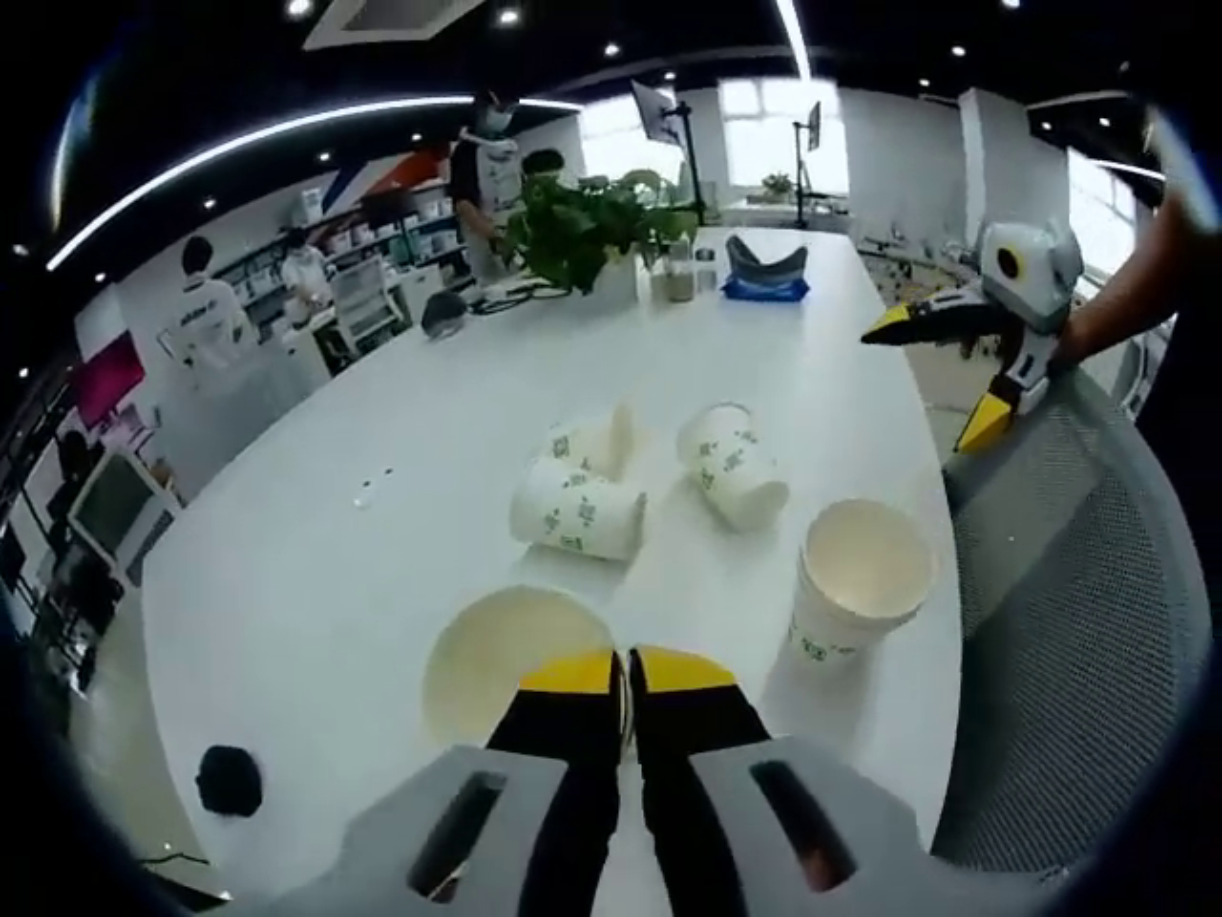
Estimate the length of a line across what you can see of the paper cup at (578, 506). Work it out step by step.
Actual size ~ 5.6 cm
Edge pixels: (570, 549), (586, 473)
Size in pixels = sqrt((586 - 570)**2 + (549 - 473)**2) = 78 px
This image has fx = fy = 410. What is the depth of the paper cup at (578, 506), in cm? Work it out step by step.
Depth = focal length * actual size / size in pixels = 410 * 5.6 / 78 = 29.4 cm
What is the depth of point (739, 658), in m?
0.226
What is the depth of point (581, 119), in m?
4.191
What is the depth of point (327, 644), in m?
0.258
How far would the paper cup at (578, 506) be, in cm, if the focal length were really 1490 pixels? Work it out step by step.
Depth = focal length * actual size / size in pixels = 1490 * 5.6 / 78 = 107.0 cm
